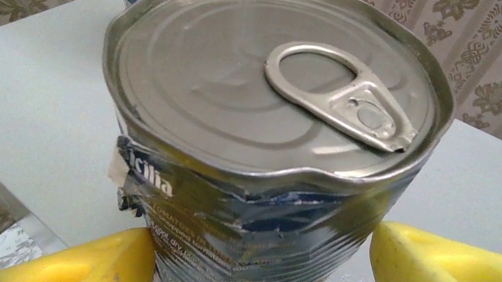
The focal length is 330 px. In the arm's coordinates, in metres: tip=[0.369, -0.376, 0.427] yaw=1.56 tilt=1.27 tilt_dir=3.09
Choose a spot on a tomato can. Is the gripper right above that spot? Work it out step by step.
Tomato can: pixel (270, 112)
Where the gripper would land: (262, 241)
Error right in the image ≈ -0.004 m
Error up in the image ≈ 0.002 m
Image right, in the arm's axes = (cos(yaw), sin(yaw)) = (cos(1.56), sin(1.56)) = (0.011, 1.000)
Image up, in the arm's axes = (-sin(yaw), cos(yaw)) = (-1.000, 0.011)
Move = error right × image right + error up × image up = -0.004 × (0.011, 1.000) + 0.002 × (-1.000, 0.011) = (-0.002, -0.004) m
Goal = tip + move = (0.369, -0.376) + (-0.002, -0.004) = (0.367, -0.380) m
Length of the move = √((-0.002)² + (-0.004)²) = 0.004 m
Lined up (within 0.02 m)? 0.004 < 0.02, so yes
